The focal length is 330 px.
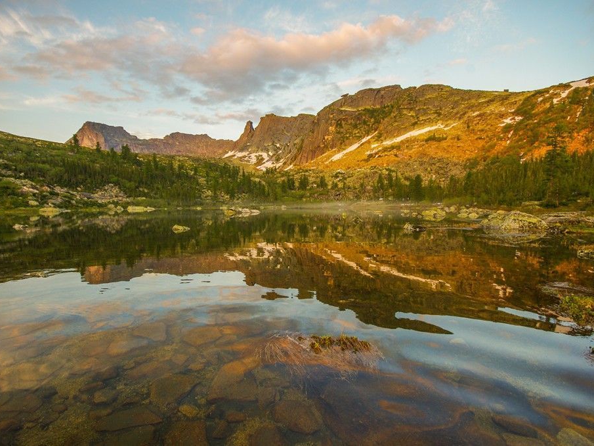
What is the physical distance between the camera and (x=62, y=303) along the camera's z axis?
15053 mm

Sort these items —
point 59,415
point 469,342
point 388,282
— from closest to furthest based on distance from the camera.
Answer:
point 59,415 → point 469,342 → point 388,282

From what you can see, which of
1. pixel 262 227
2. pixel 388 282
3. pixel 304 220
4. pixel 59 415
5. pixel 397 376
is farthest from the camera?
pixel 304 220

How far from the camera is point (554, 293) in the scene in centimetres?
1651

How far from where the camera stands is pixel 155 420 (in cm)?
689

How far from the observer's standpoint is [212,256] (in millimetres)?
28689

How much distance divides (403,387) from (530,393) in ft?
9.68

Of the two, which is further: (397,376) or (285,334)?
(285,334)

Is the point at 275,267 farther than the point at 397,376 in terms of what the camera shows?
Yes

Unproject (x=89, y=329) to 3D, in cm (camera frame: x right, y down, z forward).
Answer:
(-761, 391, 1187)

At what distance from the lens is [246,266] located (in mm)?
24565

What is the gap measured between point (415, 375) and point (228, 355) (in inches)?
209

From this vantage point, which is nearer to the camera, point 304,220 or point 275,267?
point 275,267

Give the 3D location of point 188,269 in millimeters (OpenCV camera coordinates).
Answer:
(-7875, 3392, 23606)

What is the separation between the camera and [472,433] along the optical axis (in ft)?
21.6

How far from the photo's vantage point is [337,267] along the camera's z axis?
23407 mm

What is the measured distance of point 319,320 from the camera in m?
13.0

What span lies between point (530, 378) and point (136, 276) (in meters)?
20.3

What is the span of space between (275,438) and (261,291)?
11317 millimetres

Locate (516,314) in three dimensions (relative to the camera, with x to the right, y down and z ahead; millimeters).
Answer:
(8845, 3731, 13693)

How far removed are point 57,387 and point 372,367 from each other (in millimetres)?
8113

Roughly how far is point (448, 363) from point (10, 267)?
94.6 ft

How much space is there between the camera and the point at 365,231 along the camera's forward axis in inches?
1959
